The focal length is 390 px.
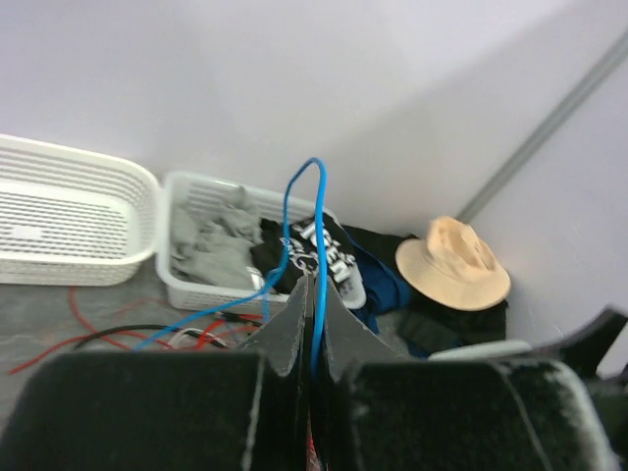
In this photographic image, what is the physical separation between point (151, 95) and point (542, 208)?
2.715ft

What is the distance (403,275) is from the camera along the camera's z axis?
0.825 metres

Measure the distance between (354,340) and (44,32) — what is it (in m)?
0.635

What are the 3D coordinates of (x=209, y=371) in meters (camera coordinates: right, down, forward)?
(-0.009, 0.012, 0.033)

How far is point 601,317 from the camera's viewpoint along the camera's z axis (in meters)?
0.298

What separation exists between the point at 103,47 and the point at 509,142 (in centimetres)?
82.6

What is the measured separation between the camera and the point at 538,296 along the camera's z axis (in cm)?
84.5

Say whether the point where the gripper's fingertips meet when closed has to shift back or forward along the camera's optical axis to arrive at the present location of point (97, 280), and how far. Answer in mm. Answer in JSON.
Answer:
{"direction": "forward", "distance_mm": 397}

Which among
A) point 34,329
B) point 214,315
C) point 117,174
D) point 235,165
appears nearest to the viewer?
point 34,329

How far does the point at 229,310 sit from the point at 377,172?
1.435ft

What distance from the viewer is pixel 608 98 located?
2.541ft

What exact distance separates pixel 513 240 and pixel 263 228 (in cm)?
59.8

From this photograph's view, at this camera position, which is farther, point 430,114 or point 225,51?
point 430,114

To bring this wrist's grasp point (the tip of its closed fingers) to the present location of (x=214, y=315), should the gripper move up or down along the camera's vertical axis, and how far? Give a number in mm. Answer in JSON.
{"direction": "down", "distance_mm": 109}

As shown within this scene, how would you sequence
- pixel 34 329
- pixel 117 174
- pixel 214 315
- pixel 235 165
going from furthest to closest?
pixel 235 165 > pixel 117 174 > pixel 214 315 > pixel 34 329

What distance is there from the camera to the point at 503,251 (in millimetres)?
932

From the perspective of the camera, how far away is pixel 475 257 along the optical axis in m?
0.853

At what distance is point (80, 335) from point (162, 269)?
0.139 m

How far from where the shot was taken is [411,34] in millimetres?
642

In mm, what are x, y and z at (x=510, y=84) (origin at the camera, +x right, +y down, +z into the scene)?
(386, -307, 769)

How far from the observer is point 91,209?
657 mm

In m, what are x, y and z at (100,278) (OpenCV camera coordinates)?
(-0.311, 0.058, 0.542)

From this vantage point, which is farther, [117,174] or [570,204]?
[570,204]

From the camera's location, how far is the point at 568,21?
2.295ft

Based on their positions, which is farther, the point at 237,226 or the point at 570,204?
the point at 570,204

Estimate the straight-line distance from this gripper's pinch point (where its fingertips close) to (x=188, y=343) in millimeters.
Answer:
483

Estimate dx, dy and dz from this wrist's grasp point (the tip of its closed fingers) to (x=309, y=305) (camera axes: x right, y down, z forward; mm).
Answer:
(-1, 1, -41)
